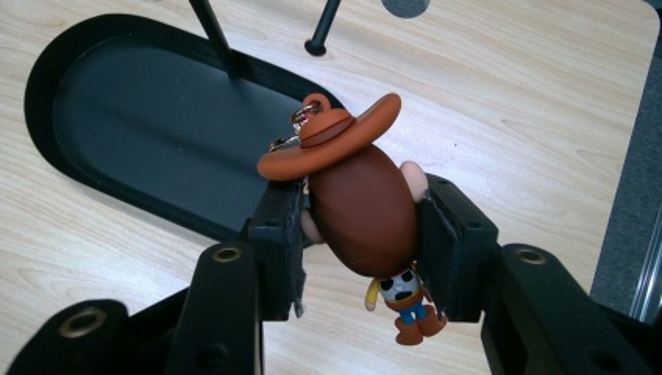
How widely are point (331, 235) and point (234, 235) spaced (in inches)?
8.57

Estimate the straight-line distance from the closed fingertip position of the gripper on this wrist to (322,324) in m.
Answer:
0.211

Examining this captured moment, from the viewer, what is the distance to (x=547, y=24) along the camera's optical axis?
0.333 m

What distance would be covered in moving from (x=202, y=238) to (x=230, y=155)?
7.8 cm

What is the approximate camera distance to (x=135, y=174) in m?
0.304

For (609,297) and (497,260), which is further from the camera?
(609,297)

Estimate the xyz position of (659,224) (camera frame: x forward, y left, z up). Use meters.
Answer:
(0.966, -0.942, -0.106)

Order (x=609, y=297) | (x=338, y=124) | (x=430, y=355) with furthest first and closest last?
(x=609, y=297) → (x=430, y=355) → (x=338, y=124)

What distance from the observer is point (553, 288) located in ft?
0.201

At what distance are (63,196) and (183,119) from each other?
0.415ft

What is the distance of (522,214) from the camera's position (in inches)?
12.12

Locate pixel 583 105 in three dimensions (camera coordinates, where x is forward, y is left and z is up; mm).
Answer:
(324, -243, 79)

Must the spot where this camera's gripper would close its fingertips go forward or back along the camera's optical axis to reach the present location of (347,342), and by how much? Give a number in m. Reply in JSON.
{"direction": "forward", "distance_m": 0.177}

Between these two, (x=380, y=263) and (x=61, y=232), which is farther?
(x=61, y=232)

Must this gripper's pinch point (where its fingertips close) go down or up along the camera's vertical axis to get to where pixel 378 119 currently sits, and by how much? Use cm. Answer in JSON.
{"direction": "up", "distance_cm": 2.4}

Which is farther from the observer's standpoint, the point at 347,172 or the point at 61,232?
the point at 61,232

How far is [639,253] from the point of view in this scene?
95.4cm

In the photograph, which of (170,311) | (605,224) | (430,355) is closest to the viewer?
(170,311)

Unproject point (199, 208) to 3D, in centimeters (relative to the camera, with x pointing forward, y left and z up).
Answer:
(30.0, 11.6, -1.9)

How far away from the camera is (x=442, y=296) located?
0.269 feet

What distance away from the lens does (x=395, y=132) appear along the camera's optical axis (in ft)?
1.036

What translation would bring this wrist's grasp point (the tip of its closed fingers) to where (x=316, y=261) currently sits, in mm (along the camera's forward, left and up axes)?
(186, 21, -59)

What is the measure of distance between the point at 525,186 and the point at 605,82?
5.32 inches

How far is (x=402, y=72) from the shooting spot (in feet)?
1.061

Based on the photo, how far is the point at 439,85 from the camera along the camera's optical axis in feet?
1.059

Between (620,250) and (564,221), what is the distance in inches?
35.46

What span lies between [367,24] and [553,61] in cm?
18.5
